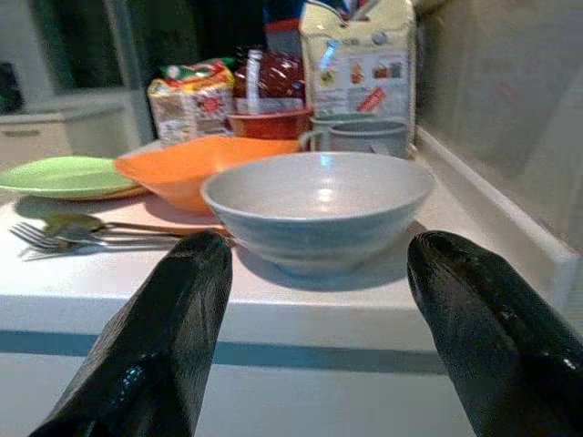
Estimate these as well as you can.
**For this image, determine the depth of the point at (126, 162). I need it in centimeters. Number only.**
41.2

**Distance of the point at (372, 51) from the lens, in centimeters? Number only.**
49.8

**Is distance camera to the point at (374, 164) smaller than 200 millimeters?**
Nope

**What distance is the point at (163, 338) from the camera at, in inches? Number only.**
2.3

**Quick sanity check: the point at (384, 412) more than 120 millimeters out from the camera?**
Yep

